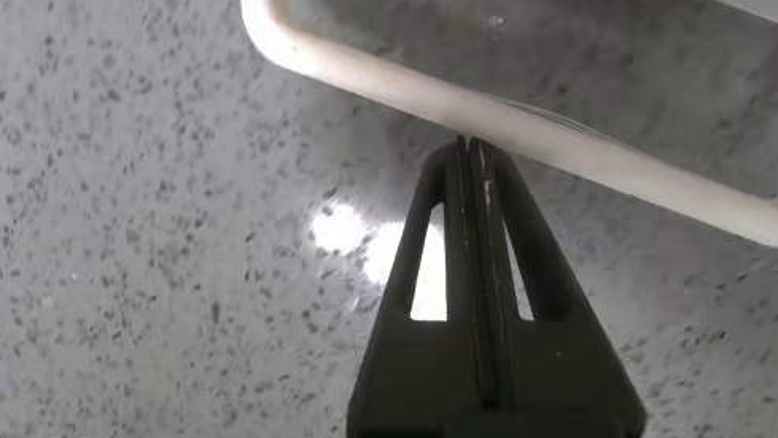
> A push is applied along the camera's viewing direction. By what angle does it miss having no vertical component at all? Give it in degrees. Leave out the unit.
71
